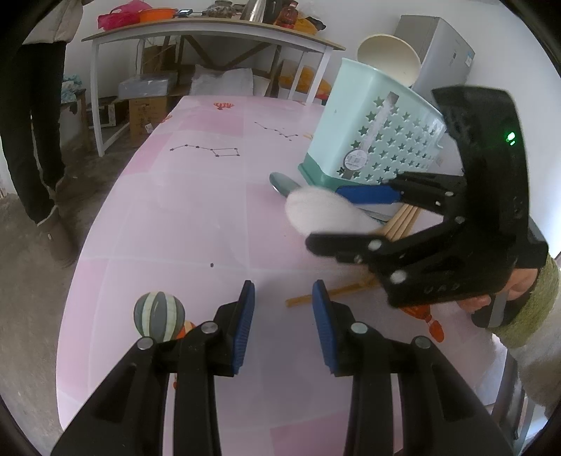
quick q: the surface at (269, 132) under 0.1m from the cam?
Answer:
no
Which is farther away in this picture, the surface at (267, 337) or the surface at (197, 208)?
Answer:
It would be the surface at (197, 208).
Quick one: depth of the surface at (148, 321)? Roughly is fine.
Answer:
That's 0.09m.
